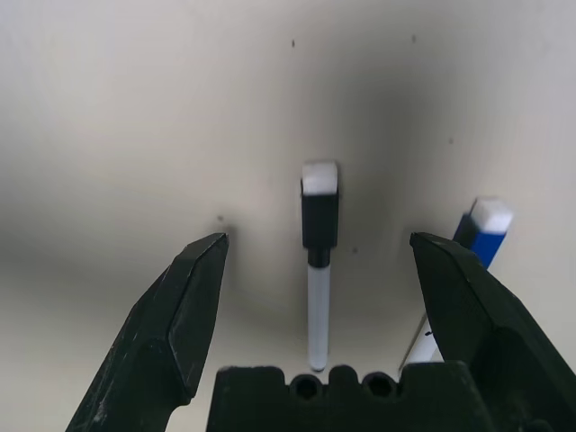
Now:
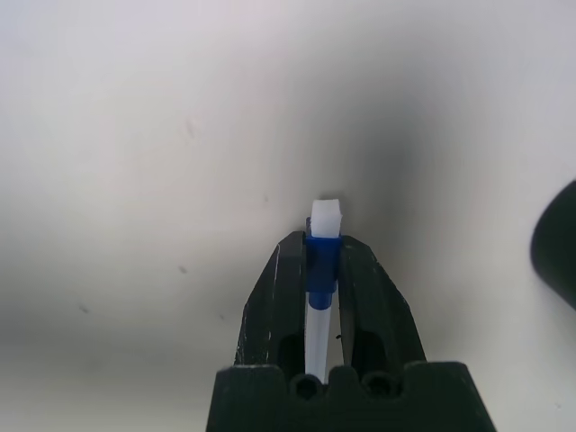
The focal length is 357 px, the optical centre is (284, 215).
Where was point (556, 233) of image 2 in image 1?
out of view
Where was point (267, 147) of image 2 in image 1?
[517, 91]
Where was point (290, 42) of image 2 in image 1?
out of view
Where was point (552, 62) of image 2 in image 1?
out of view
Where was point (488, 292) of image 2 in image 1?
out of view
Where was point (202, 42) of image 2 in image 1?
out of view
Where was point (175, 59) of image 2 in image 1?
out of view
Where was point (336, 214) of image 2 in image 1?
moved
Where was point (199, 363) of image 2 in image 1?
[337, 301]
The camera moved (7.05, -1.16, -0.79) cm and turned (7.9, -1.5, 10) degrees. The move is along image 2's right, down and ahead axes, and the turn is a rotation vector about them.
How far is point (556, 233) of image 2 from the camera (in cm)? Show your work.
Match in image 1: out of view, so can't triangulate
Depth ~ 12.9 cm
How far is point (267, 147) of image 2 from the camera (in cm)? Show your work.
Match in image 1: (517, 91)
Lens distortion: small
Without the rotation = (517, 91) rotated by (-7.9, 1.5, -10) degrees = (499, 105)
Disparity in x = 499 - 267 = 232 px
Pixels from centre = 499 - 284 = 215 px
Depth = (focal length * move right - pixels from centre * move ahead) / disparity = (357 * 7.05 - 215 * (-0.79)) / 232 = (2516.85 - (-169.85)) / 232 = 2686.7 / 232 = 11.6 cm
